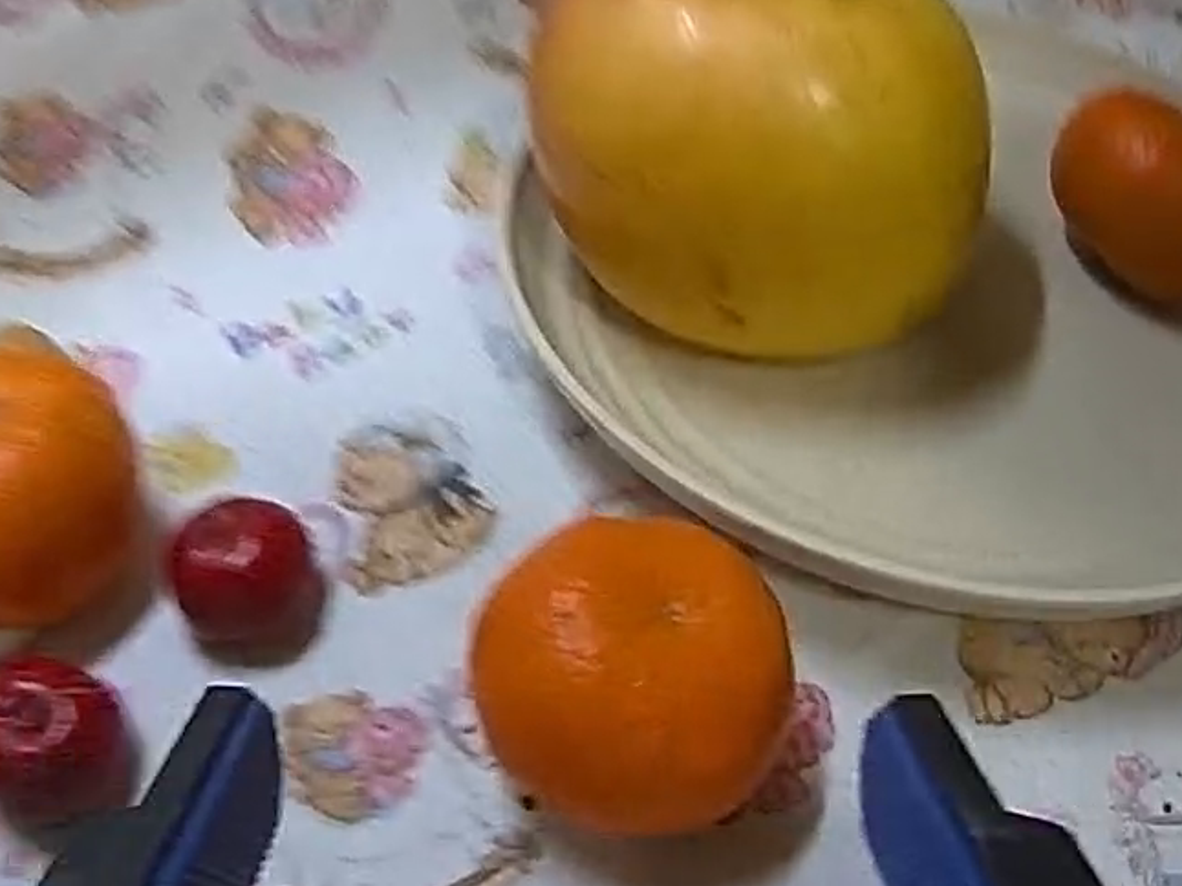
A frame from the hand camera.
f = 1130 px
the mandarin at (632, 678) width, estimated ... 43 mm
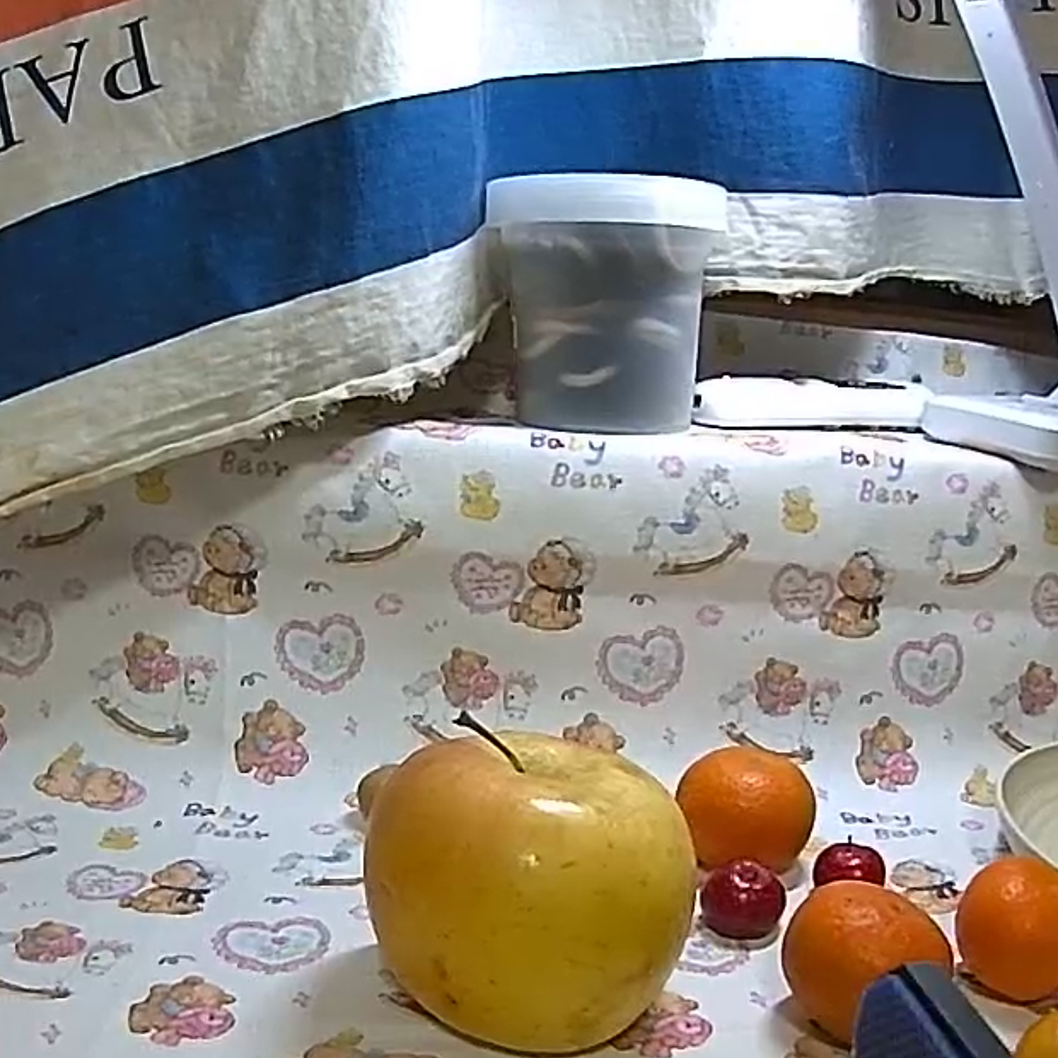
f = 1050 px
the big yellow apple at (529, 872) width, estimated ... 83 mm
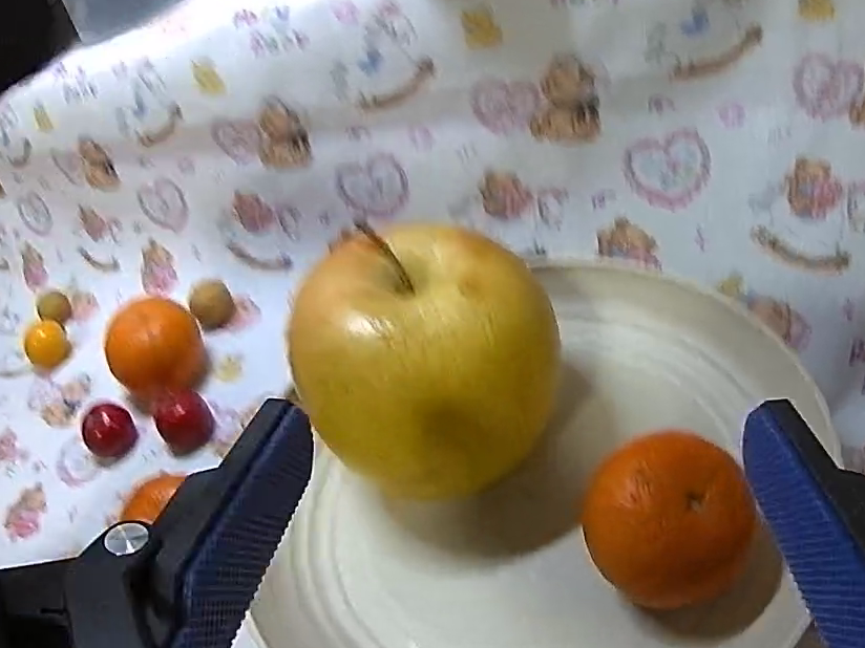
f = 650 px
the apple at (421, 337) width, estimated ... 82 mm
